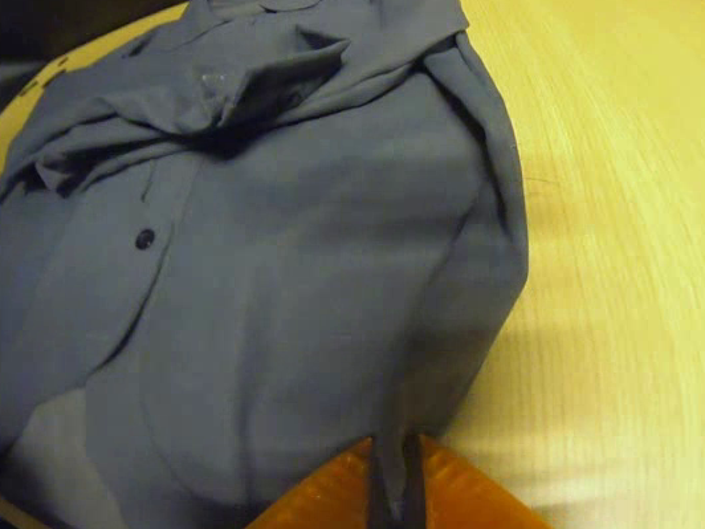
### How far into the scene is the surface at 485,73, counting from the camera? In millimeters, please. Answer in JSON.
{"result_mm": 221}

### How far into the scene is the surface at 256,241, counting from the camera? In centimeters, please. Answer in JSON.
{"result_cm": 19.8}

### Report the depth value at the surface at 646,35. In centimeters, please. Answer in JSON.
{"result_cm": 24.9}

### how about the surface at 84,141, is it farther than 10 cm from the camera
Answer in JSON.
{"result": true}

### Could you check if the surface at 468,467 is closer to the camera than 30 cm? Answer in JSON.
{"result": true}

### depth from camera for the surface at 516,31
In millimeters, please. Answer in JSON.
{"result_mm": 276}

